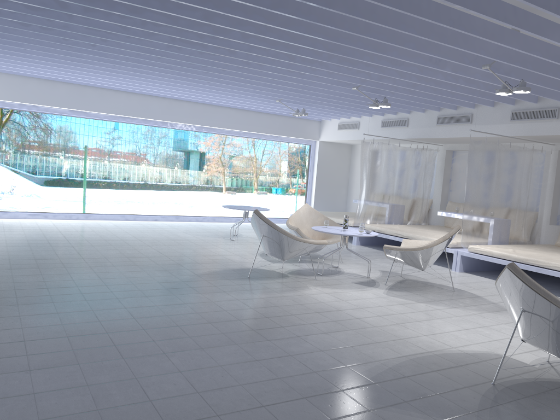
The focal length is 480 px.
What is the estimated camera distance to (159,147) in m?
11.3

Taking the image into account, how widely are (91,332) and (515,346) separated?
3.11m

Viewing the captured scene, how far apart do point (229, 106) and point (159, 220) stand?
2.77 m

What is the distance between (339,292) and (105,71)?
4.84 meters

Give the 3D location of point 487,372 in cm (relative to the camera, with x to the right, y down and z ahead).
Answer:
(135, 106, 316)

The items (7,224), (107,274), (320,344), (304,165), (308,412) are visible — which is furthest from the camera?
(304,165)

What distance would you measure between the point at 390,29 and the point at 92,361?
3.70 metres

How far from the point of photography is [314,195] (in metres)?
11.6

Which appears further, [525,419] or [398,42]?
[398,42]

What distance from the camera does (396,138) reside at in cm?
892

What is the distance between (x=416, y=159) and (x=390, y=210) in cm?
114

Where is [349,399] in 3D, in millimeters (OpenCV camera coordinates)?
(375, 1018, 2605)

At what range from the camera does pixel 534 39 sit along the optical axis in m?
4.46

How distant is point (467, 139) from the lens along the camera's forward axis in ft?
27.0

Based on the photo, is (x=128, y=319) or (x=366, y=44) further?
(x=366, y=44)

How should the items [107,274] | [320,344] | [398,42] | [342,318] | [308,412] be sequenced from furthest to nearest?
[107,274]
[398,42]
[342,318]
[320,344]
[308,412]

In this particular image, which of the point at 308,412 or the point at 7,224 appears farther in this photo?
the point at 7,224

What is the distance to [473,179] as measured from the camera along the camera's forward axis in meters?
6.76

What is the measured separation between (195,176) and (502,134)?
706cm

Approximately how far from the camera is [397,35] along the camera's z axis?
453cm

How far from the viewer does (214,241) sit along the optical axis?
770cm

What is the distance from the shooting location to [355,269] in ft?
20.8

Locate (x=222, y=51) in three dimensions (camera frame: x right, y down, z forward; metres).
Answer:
(-0.65, -1.80, 5.51)
